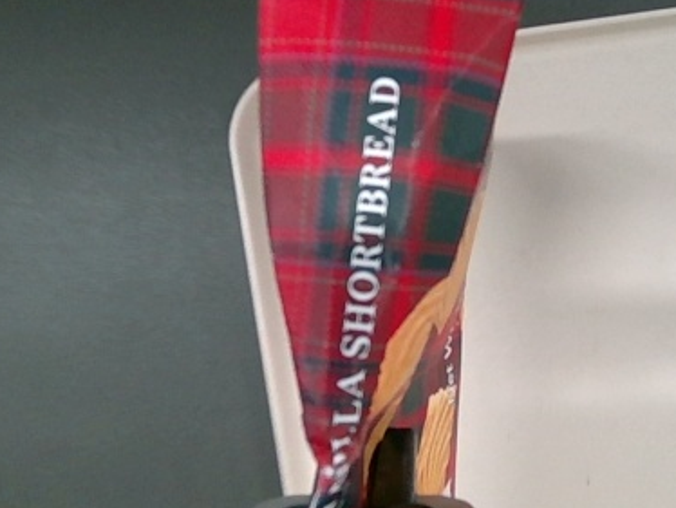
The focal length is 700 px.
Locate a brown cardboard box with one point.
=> No brown cardboard box in view, so I can't say.
